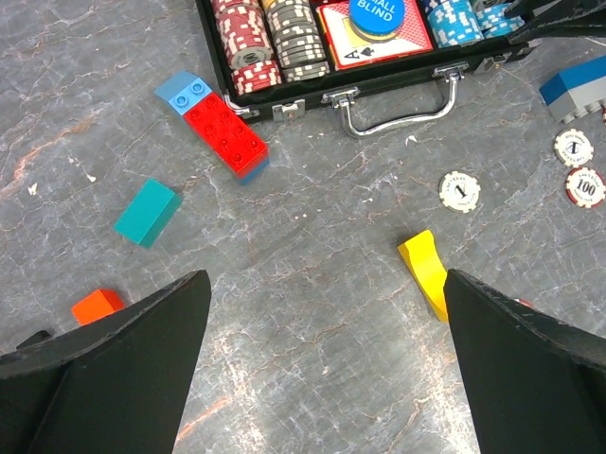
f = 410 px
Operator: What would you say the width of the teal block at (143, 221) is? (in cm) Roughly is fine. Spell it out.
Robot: three centimetres
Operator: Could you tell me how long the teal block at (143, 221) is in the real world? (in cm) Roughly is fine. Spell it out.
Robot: five centimetres
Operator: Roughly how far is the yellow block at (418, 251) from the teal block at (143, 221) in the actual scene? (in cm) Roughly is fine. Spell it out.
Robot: twenty-two centimetres
